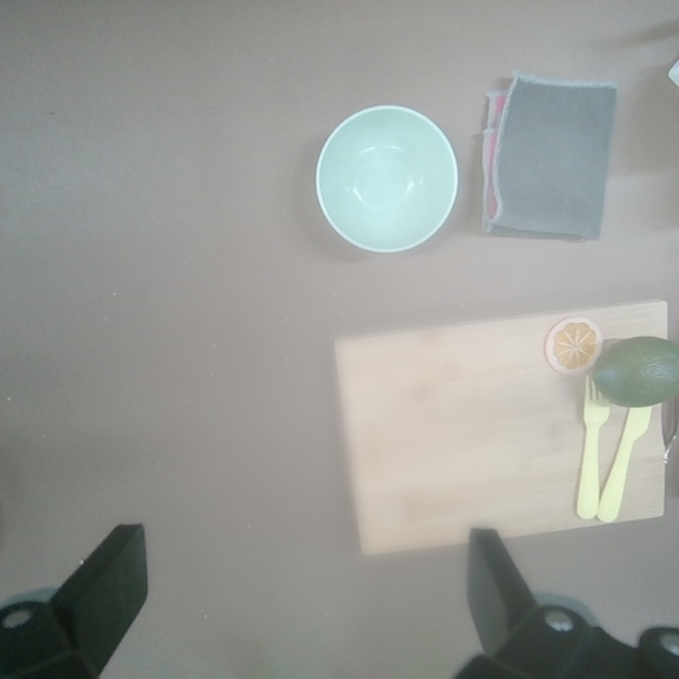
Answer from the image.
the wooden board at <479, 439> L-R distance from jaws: Right 14.8 cm
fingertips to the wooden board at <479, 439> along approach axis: 38.7 cm
